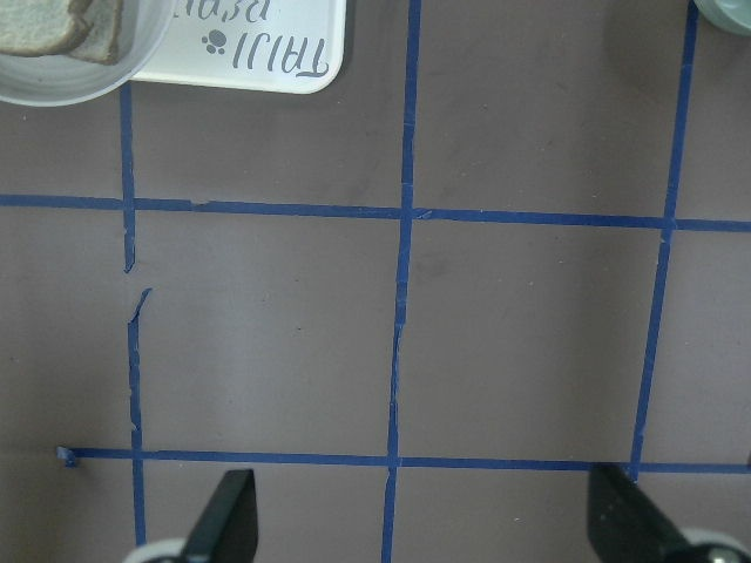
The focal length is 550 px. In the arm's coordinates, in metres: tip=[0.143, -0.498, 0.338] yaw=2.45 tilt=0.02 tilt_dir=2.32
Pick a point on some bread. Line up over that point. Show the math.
Bread: at (38, 28)
Spot straight below the gripper: (384, 302)
Error right in the image ≈ -0.216 m
Error up in the image ≈ 0.199 m
Image right, in the arm's axes = (cos(yaw), sin(yaw)) = (cos(2.45), sin(2.45)) = (-0.770, 0.638)
Image up, in the arm's axes = (-sin(yaw), cos(yaw)) = (-0.638, -0.770)
Move = error right * image right + error up * image up = -0.216 * (-0.770, 0.638) + 0.199 * (-0.638, -0.770) = (0.039, -0.291) m
Target = tip + move = (0.143, -0.498) + (0.039, -0.291) = (0.182, -0.789) m
Distance to move = sqrt(0.039^2 + (-0.291)^2) = 0.294 m
Lined up before moving (within 0.02 m)? 0.294 >= 0.02, so no
